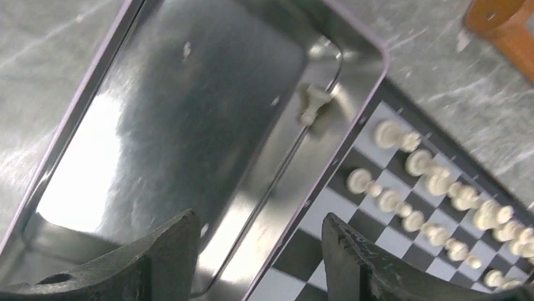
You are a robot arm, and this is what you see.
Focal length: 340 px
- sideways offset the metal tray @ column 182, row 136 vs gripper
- Left by 5 cm.
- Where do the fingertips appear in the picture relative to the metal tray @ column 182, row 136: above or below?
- Below.
